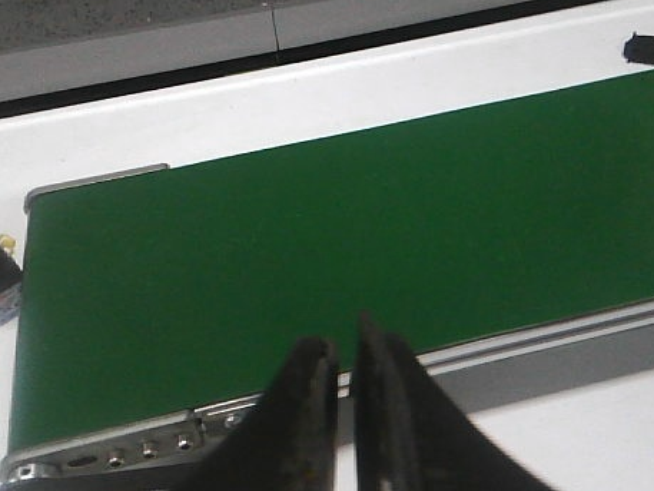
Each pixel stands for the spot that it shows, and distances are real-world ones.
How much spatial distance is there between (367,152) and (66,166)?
23.7cm

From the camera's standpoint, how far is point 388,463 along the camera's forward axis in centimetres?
8.6

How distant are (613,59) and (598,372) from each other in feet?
0.929

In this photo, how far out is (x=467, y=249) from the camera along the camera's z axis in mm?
342

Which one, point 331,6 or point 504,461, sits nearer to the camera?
point 504,461

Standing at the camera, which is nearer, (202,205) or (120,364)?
(120,364)

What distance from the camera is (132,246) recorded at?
36.2 centimetres

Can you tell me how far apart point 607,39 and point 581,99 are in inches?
7.16

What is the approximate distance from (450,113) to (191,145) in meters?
0.200

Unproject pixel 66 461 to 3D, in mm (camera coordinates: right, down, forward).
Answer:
(-107, 89, 297)

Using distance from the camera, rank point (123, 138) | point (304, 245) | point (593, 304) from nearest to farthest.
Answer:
point (593, 304) → point (304, 245) → point (123, 138)

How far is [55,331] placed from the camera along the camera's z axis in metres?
0.332

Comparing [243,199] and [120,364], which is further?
[243,199]

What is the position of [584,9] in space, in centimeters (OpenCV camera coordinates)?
(21.5, -19.7, 57.8)

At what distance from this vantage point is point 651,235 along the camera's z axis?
337 mm

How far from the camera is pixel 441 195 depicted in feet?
1.202

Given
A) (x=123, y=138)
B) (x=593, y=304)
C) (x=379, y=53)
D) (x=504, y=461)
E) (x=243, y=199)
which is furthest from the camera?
(x=379, y=53)

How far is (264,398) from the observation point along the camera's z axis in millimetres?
95

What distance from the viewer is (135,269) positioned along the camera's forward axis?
0.352 meters

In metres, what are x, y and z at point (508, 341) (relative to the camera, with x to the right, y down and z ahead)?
(0.081, 0.043, 0.314)

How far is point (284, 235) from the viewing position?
35.9 cm

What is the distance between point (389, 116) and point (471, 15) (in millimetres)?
133

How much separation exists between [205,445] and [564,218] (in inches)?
7.96
